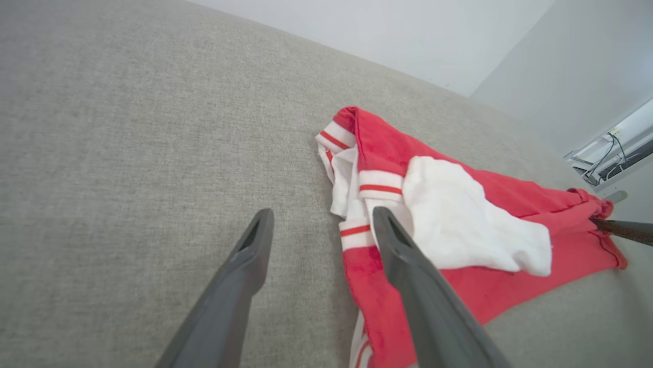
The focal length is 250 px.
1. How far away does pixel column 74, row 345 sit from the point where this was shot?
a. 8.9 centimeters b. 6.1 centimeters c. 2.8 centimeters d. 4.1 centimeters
a
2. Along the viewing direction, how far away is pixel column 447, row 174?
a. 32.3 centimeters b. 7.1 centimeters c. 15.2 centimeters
c
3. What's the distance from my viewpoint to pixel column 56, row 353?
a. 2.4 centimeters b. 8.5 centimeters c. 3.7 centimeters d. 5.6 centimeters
b
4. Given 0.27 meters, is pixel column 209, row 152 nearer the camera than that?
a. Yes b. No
a
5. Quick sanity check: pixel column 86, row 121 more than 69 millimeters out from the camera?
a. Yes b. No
a
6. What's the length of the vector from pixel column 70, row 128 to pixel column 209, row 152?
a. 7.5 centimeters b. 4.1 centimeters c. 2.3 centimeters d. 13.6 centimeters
a
